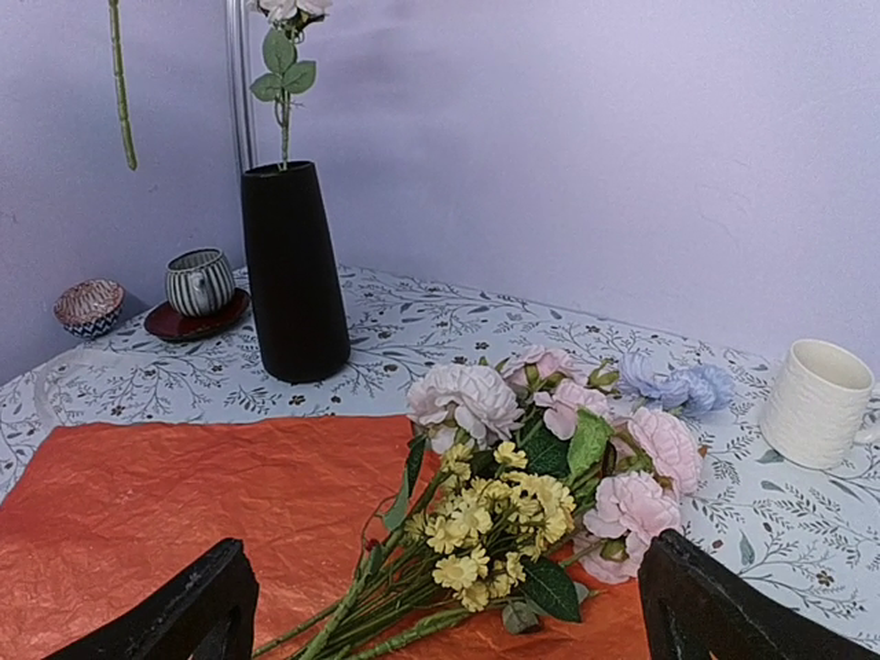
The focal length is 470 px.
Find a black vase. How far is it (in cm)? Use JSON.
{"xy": [289, 246], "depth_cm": 40.4}
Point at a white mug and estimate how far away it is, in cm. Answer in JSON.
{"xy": [811, 415], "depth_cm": 30.3}
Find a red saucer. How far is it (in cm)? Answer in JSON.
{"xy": [162, 322], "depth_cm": 57.2}
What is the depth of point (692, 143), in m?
0.45
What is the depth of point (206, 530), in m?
0.29
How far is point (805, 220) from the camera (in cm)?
40.5
